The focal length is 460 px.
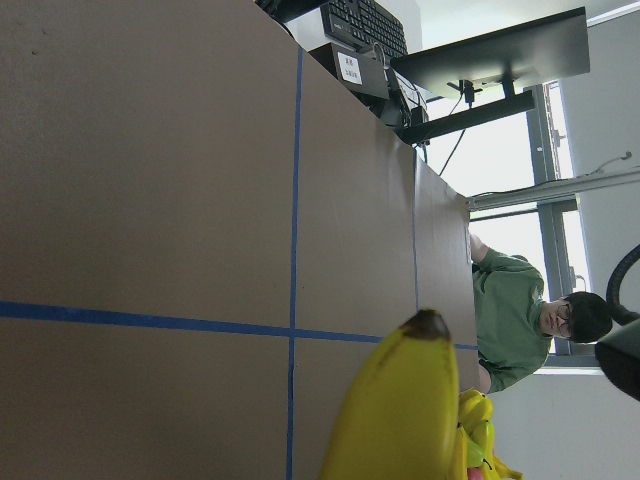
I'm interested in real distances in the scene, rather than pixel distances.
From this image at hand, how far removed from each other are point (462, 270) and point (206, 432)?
0.900 meters

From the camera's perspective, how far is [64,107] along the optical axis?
353 millimetres

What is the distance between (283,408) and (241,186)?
10.06 inches

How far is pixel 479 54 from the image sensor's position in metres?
0.848

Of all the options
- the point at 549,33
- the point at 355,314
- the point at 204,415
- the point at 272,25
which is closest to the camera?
the point at 204,415

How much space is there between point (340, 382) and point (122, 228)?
37.6 centimetres

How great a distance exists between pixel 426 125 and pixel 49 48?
88.4 cm

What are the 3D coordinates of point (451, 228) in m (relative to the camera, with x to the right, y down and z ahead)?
(0.326, -0.034, 1.151)

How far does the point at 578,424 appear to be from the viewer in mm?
2007

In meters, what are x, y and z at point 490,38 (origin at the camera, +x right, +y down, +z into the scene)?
(0.288, -0.344, 0.783)

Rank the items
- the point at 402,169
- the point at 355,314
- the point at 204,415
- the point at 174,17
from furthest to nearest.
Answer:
the point at 402,169 → the point at 355,314 → the point at 174,17 → the point at 204,415

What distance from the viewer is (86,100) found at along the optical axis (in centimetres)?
36.9

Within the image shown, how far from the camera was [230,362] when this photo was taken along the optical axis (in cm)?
46.6

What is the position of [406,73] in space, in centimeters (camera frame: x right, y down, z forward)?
(17.0, -33.1, 91.2)

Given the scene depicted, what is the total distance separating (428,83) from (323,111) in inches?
15.83

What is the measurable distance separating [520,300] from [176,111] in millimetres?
1785

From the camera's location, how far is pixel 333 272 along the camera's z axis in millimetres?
655

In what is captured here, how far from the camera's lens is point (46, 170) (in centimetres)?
33.6

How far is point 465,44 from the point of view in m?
0.803

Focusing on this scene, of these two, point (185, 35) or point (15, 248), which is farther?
point (185, 35)

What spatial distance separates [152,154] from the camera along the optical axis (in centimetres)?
41.7

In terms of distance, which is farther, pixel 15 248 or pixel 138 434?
pixel 138 434

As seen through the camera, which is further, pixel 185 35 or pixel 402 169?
pixel 402 169
